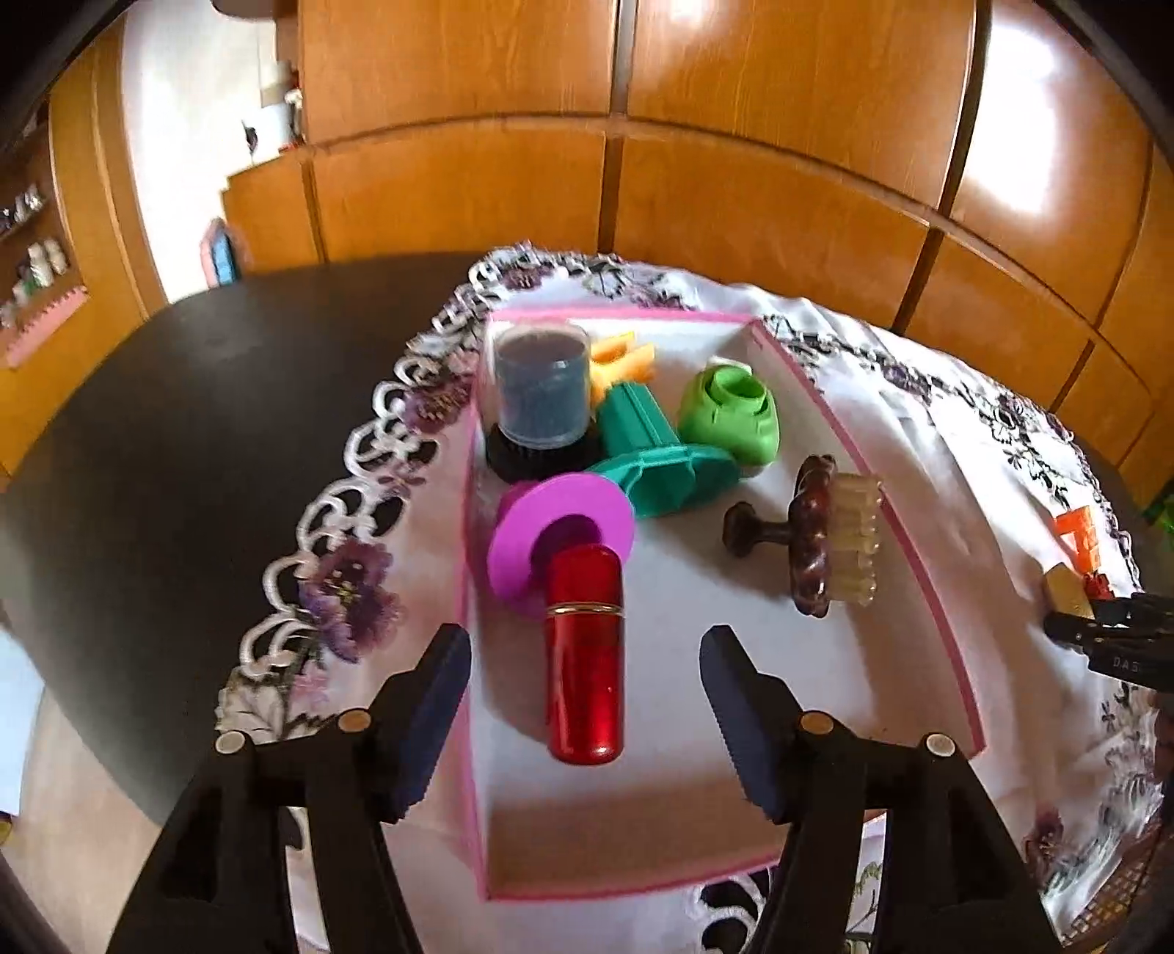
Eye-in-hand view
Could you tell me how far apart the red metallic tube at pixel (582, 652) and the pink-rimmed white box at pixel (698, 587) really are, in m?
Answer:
~0.069 m
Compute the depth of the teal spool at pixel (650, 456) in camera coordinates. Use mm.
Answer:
~180 mm
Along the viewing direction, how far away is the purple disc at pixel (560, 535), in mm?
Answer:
~157 mm
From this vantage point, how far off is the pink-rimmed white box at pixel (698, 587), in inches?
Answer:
~7.3 in
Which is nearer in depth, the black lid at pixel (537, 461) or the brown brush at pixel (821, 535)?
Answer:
the brown brush
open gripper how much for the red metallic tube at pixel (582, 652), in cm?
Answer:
~2.5 cm
